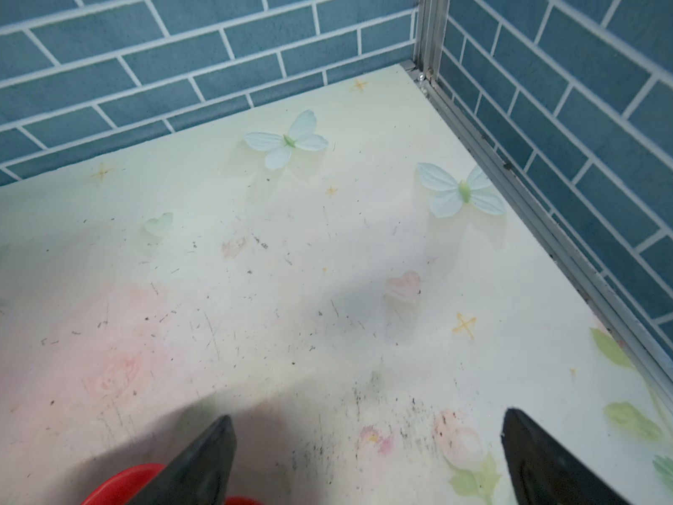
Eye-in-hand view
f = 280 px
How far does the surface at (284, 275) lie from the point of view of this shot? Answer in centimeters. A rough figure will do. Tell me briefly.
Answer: Close to 31 cm.
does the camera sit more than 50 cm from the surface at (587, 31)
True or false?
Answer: false
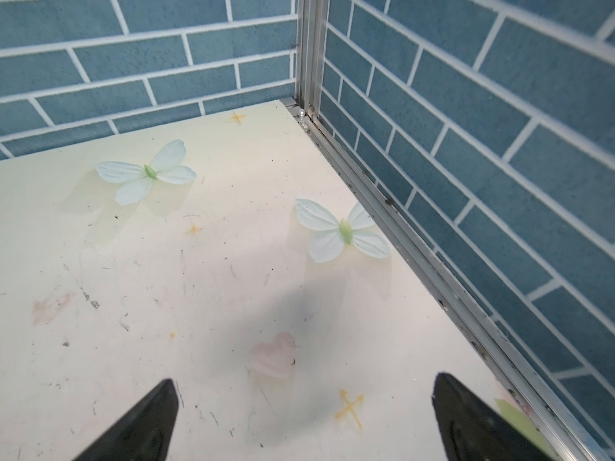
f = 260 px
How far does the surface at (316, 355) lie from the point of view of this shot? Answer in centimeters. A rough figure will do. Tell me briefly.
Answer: Close to 21 cm.
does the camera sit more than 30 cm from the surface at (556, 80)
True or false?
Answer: false
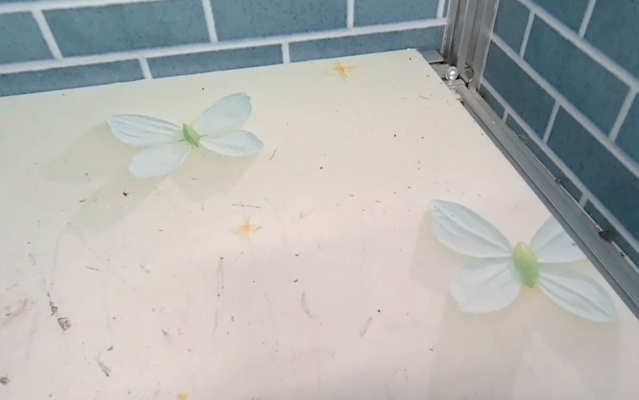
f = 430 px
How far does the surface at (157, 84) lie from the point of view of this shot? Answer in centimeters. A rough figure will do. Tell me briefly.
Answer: Close to 39 cm.
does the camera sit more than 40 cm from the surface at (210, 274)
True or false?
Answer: false
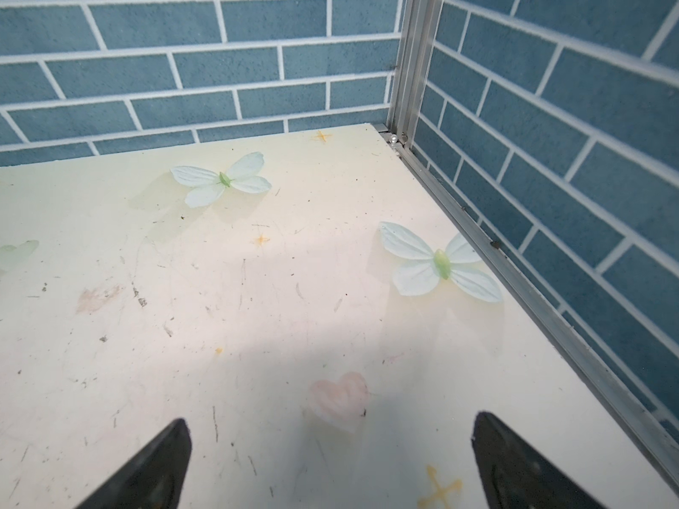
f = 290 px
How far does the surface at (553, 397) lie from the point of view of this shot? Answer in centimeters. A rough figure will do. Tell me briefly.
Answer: Close to 18 cm.
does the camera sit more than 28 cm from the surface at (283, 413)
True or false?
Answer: false
